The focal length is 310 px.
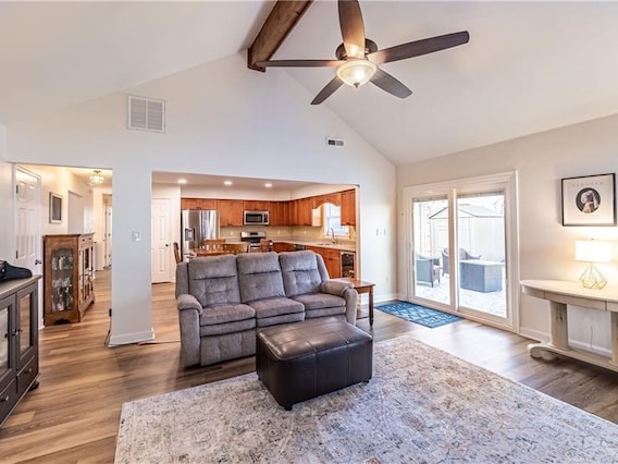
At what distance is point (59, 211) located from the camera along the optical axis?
5.07 meters

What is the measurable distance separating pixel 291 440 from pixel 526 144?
427cm

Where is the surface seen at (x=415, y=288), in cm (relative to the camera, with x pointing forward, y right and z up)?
(556, 191, -101)

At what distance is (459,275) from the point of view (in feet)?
16.0

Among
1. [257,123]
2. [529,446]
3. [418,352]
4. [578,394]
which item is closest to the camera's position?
[529,446]

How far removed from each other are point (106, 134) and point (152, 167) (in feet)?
1.95

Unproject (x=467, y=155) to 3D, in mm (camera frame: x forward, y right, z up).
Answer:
(4662, 2386, 1155)

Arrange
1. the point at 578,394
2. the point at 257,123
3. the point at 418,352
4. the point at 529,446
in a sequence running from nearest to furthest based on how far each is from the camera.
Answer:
the point at 529,446
the point at 578,394
the point at 418,352
the point at 257,123

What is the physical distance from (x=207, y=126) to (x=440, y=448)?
4.17 meters

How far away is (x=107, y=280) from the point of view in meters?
7.36

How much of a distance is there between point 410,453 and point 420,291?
12.7 feet

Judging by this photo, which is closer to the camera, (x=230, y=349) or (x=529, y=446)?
(x=529, y=446)

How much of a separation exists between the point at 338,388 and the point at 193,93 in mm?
3901

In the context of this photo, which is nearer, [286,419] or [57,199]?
[286,419]

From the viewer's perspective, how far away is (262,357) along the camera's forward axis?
8.50 ft

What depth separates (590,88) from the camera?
10.1 feet

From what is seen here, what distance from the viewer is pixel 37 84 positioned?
280cm

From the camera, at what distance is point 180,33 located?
3.12m

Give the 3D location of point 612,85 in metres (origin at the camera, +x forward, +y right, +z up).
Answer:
(2.96, 2.88, 1.39)

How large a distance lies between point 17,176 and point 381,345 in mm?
4610

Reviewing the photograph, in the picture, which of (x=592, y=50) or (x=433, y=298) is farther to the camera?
(x=433, y=298)

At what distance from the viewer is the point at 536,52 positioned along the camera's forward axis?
2.96m

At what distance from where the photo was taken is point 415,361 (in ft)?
10.3
